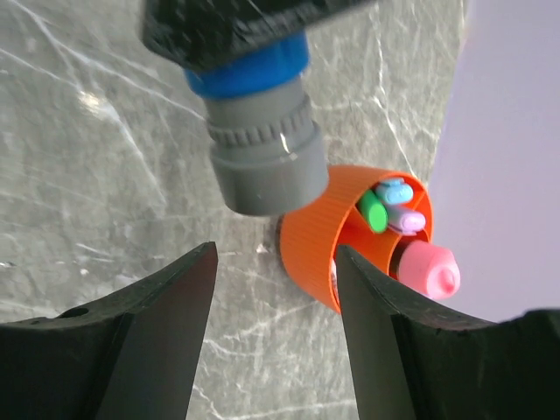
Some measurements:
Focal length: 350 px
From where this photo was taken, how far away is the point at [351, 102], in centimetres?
38.6 cm
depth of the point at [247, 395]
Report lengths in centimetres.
39.0 cm
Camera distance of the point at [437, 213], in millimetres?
515 mm
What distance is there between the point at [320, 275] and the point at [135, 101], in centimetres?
20.2 cm
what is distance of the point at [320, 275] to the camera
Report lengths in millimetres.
296 mm
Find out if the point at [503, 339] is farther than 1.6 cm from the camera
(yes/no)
yes
